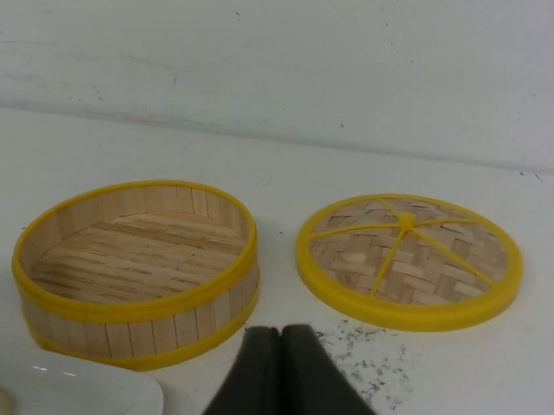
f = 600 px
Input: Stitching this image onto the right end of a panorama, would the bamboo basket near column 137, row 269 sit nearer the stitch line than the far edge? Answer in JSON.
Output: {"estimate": "yes"}
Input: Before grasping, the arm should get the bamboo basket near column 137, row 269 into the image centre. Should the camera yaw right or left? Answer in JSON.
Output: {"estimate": "left"}
